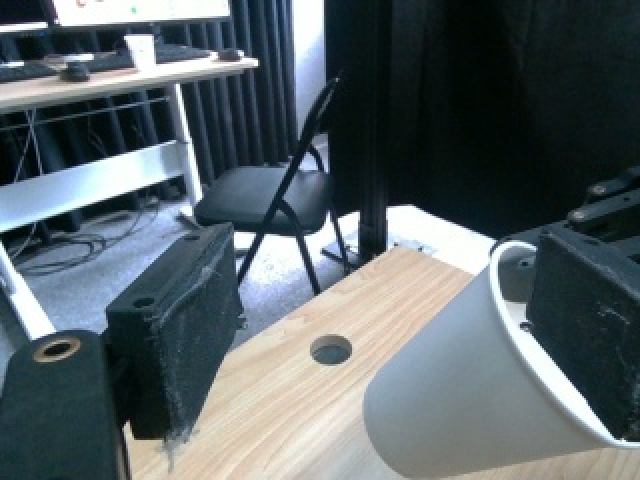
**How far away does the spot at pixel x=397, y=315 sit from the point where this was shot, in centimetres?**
It's 55.9 centimetres away.

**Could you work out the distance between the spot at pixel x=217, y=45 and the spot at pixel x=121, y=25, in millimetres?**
Somewhere around 641 millimetres.

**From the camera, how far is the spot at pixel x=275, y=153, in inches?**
About 99.9 inches from the camera.

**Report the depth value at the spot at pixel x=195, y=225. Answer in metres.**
I'd estimate 2.040 metres.

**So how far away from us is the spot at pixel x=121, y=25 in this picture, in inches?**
The depth is 59.6 inches.

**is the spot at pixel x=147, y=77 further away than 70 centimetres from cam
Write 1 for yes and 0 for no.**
1

